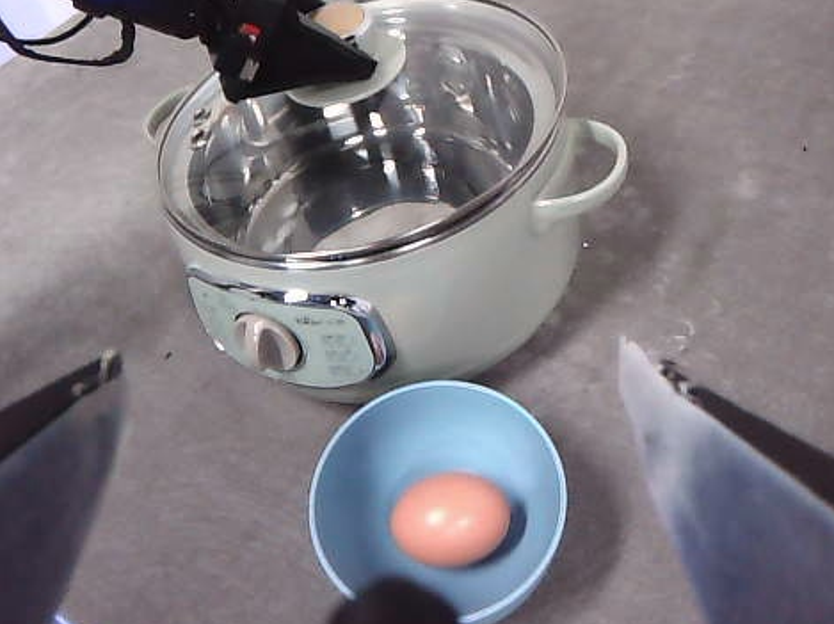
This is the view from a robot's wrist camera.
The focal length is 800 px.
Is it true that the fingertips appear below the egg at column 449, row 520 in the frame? No.
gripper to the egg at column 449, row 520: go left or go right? Confirmed: right.
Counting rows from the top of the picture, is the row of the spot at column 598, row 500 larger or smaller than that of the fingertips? The row number is larger for the spot at column 598, row 500.
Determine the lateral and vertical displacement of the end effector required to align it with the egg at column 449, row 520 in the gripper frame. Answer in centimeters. Move 3.2 cm right and 19.6 cm down.
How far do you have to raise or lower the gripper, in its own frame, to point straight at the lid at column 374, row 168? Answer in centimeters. It's 9.8 cm down in the gripper's frame.
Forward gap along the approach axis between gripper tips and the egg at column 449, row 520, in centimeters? Looks like 18.6 cm.
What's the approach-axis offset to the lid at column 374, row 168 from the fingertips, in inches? Approximately 16.7 in.
